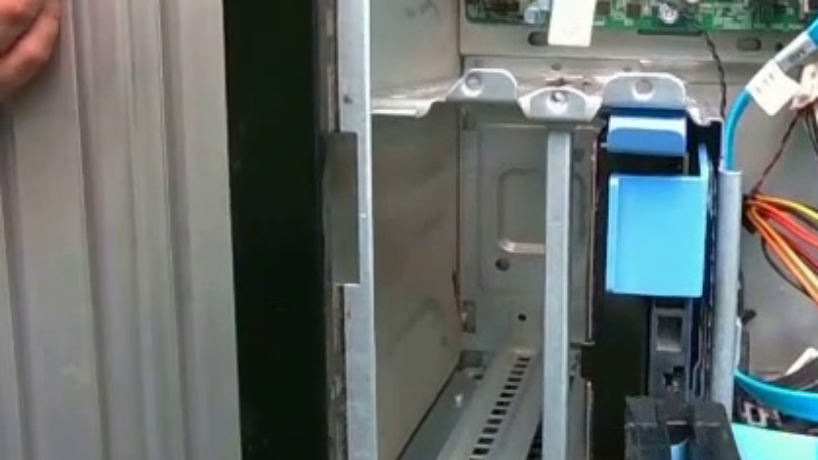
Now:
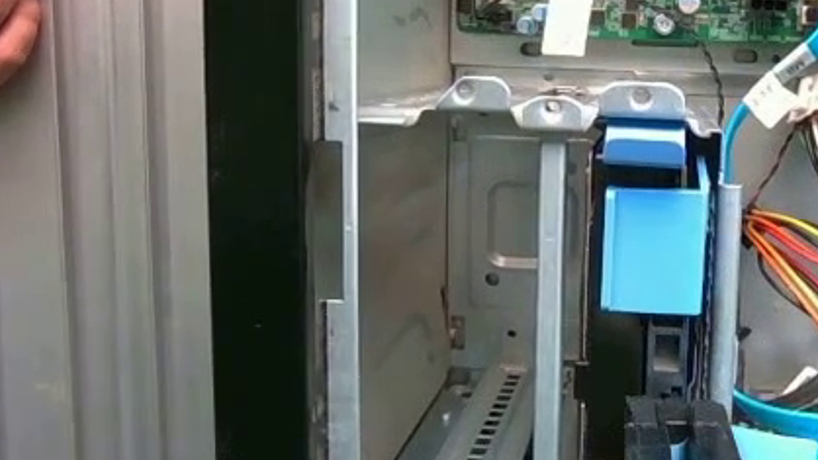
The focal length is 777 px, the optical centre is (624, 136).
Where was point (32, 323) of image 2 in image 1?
[57, 310]
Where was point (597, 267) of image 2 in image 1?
[602, 252]
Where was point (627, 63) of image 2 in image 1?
[632, 52]
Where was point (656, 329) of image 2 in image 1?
[659, 311]
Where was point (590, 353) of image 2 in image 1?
[595, 334]
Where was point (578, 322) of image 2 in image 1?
[584, 304]
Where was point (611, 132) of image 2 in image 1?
[614, 121]
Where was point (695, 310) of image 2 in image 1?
[697, 292]
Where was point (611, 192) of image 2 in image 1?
[615, 180]
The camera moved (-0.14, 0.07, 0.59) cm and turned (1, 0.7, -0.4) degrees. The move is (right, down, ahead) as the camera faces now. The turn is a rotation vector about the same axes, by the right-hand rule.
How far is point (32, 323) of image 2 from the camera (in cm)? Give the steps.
In image 1: (57, 310)
Lens distortion: too large to triangulate
Estimated depth ~ 34.2 cm
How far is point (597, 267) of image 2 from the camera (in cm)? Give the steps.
In image 1: (602, 252)
Lens distortion: small
With the camera's turn undone = (602, 252) rotated by (-1, -0.7, 0.4) degrees = (592, 266)
Shift in x = 592 - 597 = -5 px, too small to triangulate
Estimated depth ~ 16.4 cm
